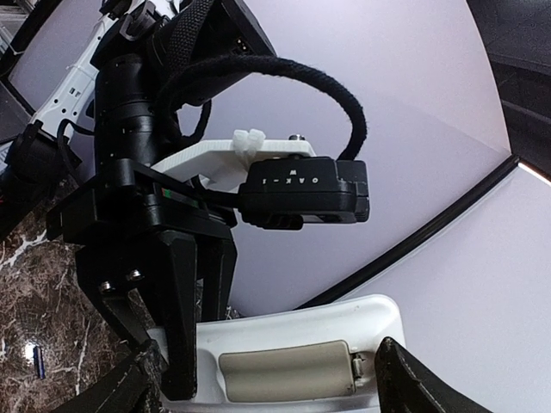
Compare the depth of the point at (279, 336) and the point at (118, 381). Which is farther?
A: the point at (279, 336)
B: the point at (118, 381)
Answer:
A
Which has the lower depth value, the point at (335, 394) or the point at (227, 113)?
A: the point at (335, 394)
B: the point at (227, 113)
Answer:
A
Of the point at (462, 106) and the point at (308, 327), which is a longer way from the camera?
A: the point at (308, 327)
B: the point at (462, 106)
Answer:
B
